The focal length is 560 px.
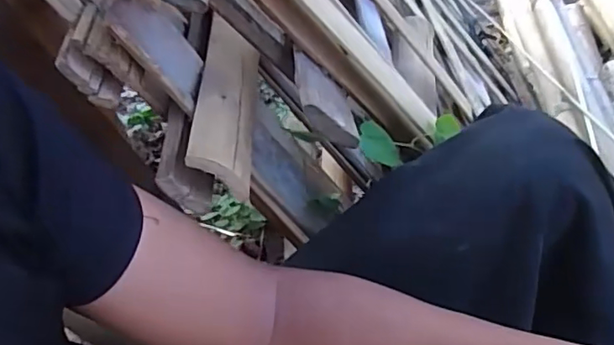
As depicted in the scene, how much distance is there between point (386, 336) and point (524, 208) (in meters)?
0.110

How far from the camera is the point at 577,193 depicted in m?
0.325

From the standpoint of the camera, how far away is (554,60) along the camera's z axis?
3.555 feet

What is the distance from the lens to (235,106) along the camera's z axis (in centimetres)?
38.9

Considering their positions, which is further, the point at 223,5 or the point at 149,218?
the point at 223,5

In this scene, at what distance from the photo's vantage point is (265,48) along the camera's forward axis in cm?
40.4

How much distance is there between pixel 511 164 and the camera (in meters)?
0.337

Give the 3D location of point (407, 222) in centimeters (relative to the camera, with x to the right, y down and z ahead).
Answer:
(6.4, 3.1, 35.4)

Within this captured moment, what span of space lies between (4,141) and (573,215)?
0.966 feet

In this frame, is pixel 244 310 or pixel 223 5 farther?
pixel 223 5

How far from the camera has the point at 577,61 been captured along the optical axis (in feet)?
3.370

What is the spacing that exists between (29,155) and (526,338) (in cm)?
24.4

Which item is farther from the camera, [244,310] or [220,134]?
[220,134]

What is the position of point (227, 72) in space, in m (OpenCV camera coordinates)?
(-0.057, -0.073, 0.409)

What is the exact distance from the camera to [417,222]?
351mm

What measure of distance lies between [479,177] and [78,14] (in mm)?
272

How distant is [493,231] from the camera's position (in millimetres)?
327

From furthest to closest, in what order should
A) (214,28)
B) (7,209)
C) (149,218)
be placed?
(214,28)
(149,218)
(7,209)

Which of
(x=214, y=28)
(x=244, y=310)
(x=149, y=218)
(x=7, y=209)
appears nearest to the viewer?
(x=7, y=209)

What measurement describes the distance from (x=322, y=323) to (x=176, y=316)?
0.079 meters

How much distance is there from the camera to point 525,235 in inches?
12.55

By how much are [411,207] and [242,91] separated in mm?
146

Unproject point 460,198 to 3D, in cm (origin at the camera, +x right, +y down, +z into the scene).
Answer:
(9.6, 1.6, 34.5)
